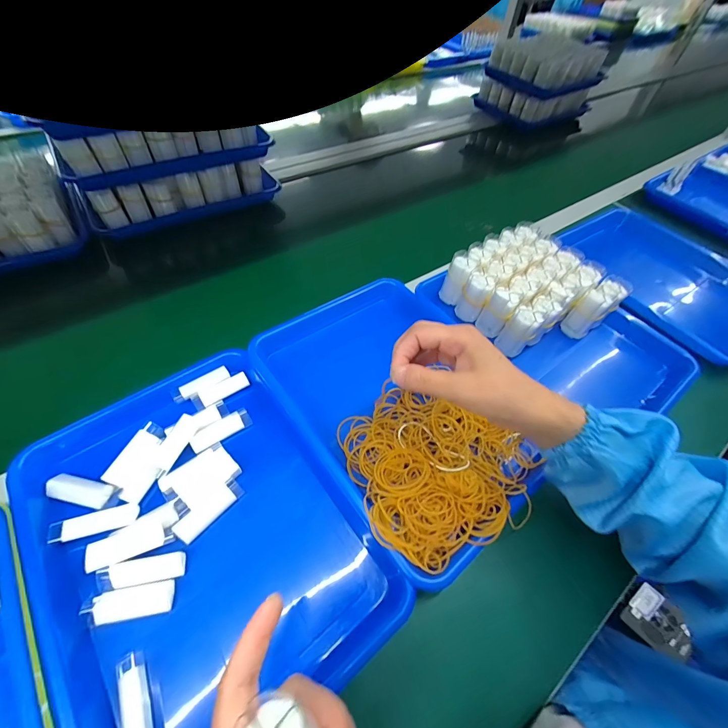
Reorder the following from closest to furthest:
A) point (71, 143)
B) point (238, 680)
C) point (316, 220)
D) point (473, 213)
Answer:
point (238, 680), point (71, 143), point (473, 213), point (316, 220)

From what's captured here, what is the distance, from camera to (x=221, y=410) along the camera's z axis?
0.386 meters

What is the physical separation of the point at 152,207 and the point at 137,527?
530 millimetres

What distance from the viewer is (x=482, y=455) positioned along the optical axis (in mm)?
373

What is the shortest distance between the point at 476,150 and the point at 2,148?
1385 mm

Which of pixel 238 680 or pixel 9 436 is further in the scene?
pixel 9 436

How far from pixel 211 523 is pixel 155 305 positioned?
0.452m

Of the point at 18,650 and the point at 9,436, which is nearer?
the point at 18,650

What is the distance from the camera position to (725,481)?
0.253 metres

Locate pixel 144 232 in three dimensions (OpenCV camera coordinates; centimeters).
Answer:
(-39.3, -23.5, 59.8)

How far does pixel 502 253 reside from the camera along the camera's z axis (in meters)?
0.497

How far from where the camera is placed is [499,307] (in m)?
0.437

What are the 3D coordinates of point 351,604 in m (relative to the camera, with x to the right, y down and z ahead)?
(-0.011, 0.211, 0.294)

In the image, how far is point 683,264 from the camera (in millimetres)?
715

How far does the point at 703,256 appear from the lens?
2.261 feet

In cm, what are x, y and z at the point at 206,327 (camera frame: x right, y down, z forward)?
(-32.0, -7.3, 67.9)

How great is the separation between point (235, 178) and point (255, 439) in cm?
53.7

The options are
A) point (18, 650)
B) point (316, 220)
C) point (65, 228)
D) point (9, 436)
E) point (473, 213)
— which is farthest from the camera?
point (316, 220)

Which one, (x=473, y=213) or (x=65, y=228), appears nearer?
(x=65, y=228)

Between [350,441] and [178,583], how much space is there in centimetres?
19.7

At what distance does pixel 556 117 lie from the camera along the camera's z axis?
1104 millimetres

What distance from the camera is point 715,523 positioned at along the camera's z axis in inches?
9.19

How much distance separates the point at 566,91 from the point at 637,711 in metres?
1.393
